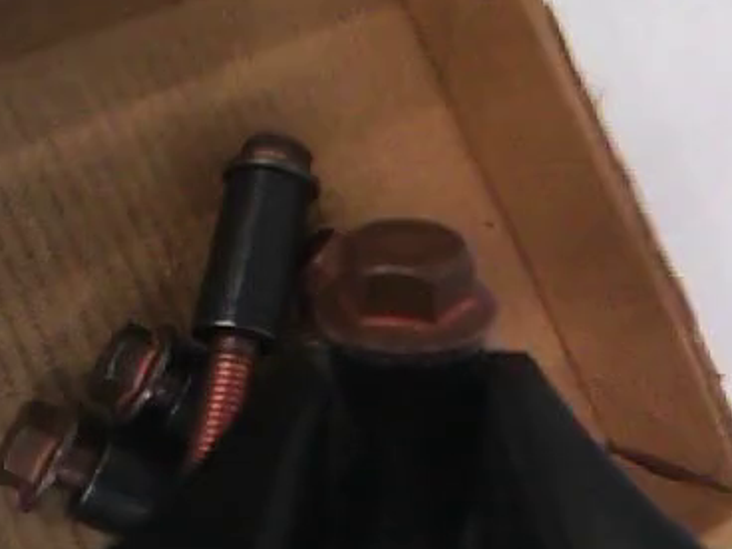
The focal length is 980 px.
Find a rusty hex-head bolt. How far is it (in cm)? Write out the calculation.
Position in the image: (44, 456)
Opposite edges: (20, 415), (55, 486)
Span in the image = sqrt((55 - 20)^2 + (486 - 415)^2) = 79 px
Physical span ≈ 1.5 cm
Distance = focal length * physical span / span in the image = 980 * 1.5 / 79 = 18.6 cm
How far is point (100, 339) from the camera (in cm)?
21.4
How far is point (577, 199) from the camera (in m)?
0.220
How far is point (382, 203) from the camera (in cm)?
24.7
